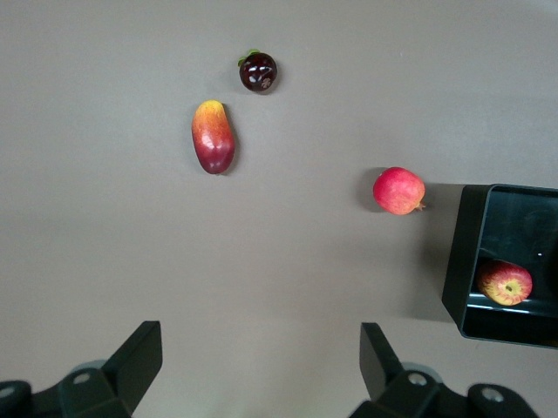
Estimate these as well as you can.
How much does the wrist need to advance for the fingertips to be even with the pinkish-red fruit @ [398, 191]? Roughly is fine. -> 14 in
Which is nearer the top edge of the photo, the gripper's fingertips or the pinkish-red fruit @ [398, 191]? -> the pinkish-red fruit @ [398, 191]
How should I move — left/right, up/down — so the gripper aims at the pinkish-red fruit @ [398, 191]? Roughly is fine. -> right by 7 in / up by 3 in
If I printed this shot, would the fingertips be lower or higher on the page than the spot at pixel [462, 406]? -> higher
